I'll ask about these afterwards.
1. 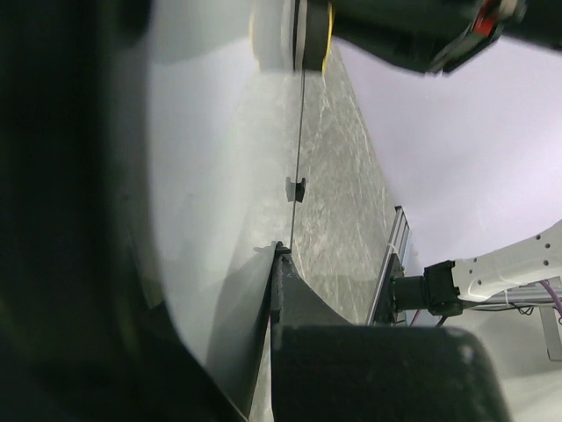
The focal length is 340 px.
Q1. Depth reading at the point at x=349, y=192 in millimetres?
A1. Roughly 603 millimeters from the viewpoint.

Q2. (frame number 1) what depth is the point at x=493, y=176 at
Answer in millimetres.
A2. Somewhere near 763 millimeters.

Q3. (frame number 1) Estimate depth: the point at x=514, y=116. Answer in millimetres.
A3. Depth: 691 millimeters.

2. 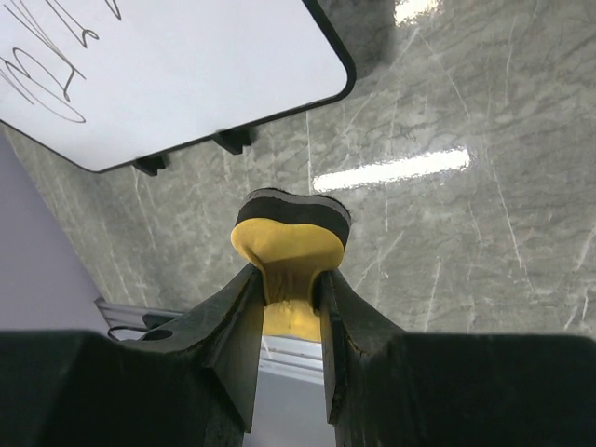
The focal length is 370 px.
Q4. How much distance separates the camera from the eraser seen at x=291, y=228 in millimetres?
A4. Approximately 114 millimeters.

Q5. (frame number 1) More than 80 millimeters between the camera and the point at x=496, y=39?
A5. Yes

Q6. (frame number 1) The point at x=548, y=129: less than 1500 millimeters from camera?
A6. Yes

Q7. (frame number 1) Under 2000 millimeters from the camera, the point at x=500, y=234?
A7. Yes

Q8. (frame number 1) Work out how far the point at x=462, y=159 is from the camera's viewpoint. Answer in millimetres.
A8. Roughly 772 millimeters.

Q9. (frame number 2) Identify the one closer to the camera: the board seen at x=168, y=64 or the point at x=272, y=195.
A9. The point at x=272, y=195 is closer.

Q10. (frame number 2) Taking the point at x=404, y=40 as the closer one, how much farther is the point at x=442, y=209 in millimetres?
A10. Around 40 millimeters deeper.

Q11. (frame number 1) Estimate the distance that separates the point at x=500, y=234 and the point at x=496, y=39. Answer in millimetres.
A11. Roughly 798 millimeters.

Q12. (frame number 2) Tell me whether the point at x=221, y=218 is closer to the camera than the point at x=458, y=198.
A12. No

